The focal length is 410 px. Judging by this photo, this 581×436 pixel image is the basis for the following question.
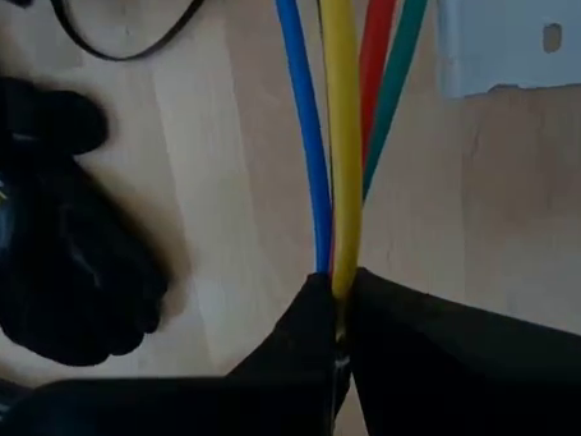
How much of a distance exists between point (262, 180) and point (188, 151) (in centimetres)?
3.9

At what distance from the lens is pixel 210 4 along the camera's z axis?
162mm

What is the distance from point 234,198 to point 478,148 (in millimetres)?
99

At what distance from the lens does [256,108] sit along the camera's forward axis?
0.540 ft

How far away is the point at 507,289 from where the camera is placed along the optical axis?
0.454ft

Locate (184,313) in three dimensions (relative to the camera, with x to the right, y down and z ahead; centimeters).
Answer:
(-5.4, 4.9, 21.4)

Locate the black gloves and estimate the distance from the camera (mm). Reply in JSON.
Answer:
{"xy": [21, 253], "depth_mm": 215}

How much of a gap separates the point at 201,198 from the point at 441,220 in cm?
10.5

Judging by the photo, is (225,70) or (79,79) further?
(79,79)

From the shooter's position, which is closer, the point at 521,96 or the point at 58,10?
the point at 521,96

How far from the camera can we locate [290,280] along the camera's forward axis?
179 mm

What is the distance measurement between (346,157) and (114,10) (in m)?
0.162

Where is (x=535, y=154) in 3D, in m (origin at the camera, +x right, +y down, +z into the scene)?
(0.076, -0.020, 0.124)

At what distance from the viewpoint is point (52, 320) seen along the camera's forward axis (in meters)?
0.217

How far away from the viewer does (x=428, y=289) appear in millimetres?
151

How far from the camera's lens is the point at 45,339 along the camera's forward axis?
22.3 centimetres

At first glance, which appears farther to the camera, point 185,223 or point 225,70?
point 185,223

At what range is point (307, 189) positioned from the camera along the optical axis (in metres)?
0.163
